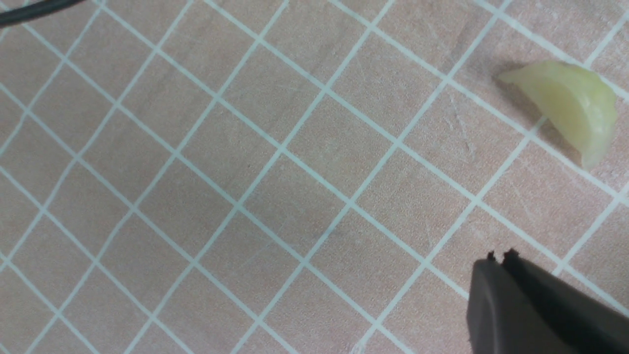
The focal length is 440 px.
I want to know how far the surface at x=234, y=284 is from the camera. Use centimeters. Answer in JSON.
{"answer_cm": 24.6}

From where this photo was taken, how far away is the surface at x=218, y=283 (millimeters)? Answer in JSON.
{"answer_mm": 248}

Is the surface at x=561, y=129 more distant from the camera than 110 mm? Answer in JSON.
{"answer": true}

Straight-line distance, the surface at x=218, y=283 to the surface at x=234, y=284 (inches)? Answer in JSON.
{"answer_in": 0.4}

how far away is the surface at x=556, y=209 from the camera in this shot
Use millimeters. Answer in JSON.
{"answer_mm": 216}

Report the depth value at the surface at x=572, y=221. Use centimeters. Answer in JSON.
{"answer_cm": 21.4}

